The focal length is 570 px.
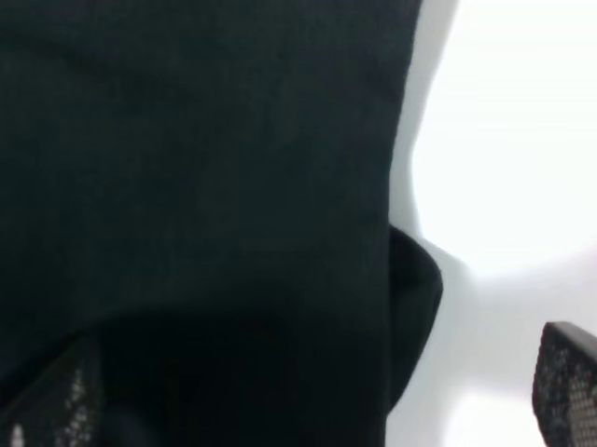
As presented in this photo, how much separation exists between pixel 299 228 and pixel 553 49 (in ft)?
0.253

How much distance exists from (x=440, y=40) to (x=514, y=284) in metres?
0.072

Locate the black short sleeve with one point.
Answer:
[206, 186]

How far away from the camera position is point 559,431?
104mm

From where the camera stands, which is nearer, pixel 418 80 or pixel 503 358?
pixel 418 80

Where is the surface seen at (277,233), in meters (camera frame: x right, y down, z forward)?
(-0.006, 0.002, 0.136)

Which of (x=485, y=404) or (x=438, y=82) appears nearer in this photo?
(x=438, y=82)

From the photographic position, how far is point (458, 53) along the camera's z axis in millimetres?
141

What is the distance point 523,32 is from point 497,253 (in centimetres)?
5.9

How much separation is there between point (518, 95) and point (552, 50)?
0.013 meters

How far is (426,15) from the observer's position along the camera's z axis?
138mm

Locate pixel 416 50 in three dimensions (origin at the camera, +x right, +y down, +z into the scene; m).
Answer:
(0.028, -0.043, 0.140)

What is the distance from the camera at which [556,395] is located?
106 millimetres

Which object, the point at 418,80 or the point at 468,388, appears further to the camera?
the point at 468,388

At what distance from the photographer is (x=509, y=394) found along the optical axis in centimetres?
17.8

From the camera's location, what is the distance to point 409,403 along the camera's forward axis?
0.582 ft

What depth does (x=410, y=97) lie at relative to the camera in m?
0.144

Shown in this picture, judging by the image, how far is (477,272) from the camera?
0.162 metres
